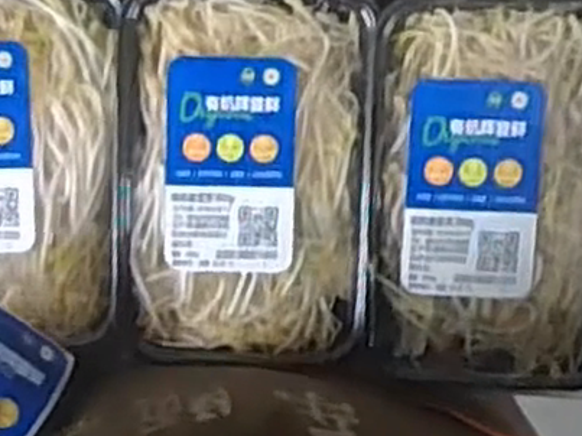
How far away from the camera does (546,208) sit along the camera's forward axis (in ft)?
1.590

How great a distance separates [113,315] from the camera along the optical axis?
0.493 metres

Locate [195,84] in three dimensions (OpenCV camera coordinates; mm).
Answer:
(-46, -63, 476)

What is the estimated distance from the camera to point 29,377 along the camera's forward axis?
1.427 feet

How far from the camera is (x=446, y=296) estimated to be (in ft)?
1.616

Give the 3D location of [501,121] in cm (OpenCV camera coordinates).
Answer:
(9.8, -4.5, 47.8)

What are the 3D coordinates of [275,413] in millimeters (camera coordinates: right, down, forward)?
(-7, 80, 411)

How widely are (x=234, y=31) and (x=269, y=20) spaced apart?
0.68 inches

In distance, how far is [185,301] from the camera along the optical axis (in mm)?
498

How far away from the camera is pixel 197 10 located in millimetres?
481

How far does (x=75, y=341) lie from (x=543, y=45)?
0.270 metres

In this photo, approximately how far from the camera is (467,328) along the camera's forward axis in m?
0.502

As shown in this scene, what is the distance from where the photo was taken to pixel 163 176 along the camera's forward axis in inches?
19.19

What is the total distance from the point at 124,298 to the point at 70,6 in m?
0.146

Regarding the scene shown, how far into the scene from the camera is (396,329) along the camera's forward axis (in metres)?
0.510
